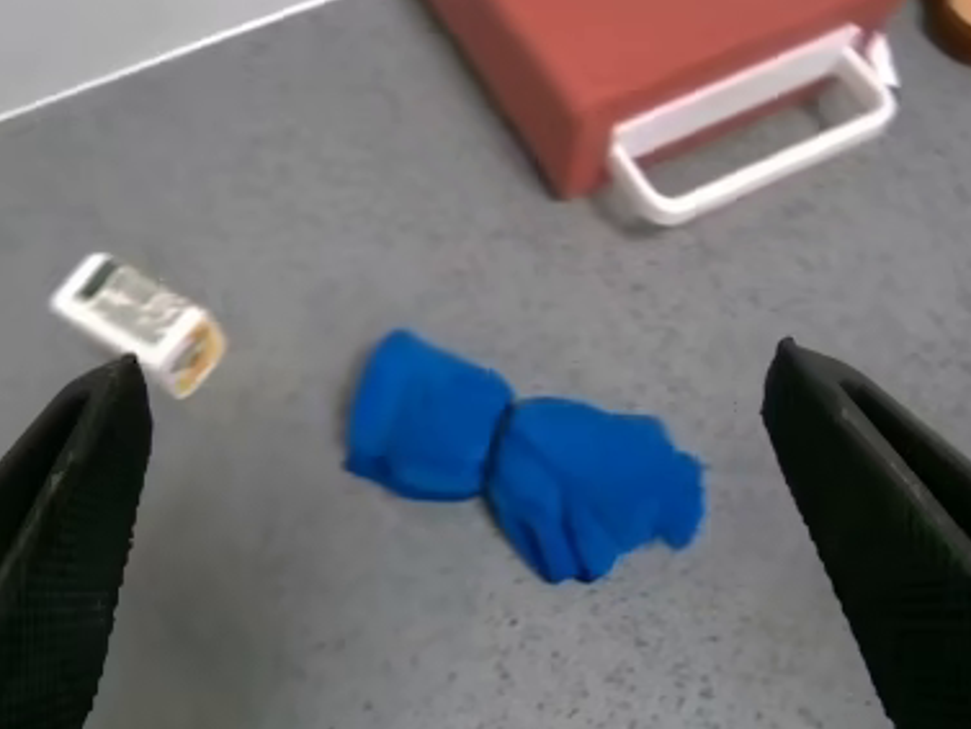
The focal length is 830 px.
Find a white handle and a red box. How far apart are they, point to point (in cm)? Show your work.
White handle: pixel (828, 57), depth ≈ 44.7 cm
Red box: pixel (598, 32), depth ≈ 43.1 cm
Offset in the image plane ≈ 12.9 cm
Depth offset = 44.7 − 43.1 = 1.6 cm
Straight-line distance = √(offset in the image plane² + depth offset²) = √(12.9² + 1.6²) = 13.0 cm
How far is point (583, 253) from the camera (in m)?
0.47
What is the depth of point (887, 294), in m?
0.44
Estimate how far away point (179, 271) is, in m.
0.48
